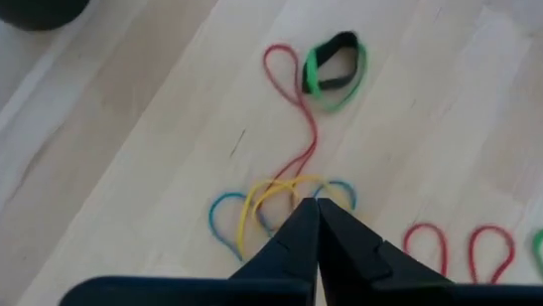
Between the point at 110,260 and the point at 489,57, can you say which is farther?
the point at 489,57

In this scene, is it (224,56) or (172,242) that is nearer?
(172,242)

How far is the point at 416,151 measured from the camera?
0.237 meters

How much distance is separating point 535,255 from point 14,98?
403mm

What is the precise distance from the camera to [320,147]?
23.8 centimetres

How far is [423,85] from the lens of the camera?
0.802 feet

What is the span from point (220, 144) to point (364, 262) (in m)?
0.187

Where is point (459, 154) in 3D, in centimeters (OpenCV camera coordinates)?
(14.0, 0.1, 23.6)

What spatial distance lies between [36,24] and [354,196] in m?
0.270

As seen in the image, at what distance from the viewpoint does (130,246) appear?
0.749 feet

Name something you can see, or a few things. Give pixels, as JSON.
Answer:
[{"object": "green-and-black band", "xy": [334, 61]}, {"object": "yellow rubber band", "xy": [272, 203]}, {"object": "red band", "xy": [293, 98]}]

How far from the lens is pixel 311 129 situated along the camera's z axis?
240 millimetres

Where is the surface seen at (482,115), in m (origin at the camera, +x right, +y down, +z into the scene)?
(0.161, -0.028, 0.241)

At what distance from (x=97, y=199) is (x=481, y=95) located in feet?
0.978

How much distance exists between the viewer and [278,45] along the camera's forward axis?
0.822 ft

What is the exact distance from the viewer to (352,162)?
236mm

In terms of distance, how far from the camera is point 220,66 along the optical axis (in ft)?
0.814

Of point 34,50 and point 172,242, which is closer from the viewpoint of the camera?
point 172,242
